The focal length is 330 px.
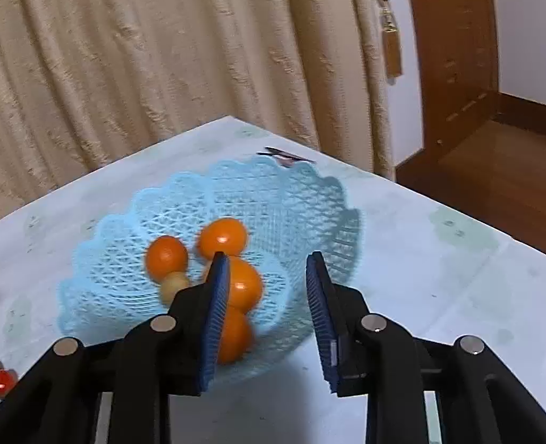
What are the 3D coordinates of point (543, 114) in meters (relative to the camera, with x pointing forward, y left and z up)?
(1.536, -1.818, 0.638)

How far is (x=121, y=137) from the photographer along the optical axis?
2.322 ft

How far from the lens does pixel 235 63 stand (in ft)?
2.33

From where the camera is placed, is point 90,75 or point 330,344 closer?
point 330,344

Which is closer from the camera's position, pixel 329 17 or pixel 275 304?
pixel 275 304

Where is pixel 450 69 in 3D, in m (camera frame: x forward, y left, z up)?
(1.352, -0.912, 0.744)

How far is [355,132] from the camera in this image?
3.055ft

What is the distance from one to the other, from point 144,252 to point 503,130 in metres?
2.28

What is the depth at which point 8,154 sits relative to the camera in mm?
535

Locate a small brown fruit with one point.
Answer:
[174, 287]

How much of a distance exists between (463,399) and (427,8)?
1.57 meters

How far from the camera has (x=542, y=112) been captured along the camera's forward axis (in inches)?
60.24

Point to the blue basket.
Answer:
(295, 199)

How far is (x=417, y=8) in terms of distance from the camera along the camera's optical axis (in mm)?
1075

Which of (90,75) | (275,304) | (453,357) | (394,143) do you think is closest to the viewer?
(453,357)

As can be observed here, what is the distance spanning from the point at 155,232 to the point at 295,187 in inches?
5.11

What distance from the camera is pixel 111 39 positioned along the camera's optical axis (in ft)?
1.82

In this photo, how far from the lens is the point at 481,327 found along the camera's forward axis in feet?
0.54

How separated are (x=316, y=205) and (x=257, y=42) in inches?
25.79
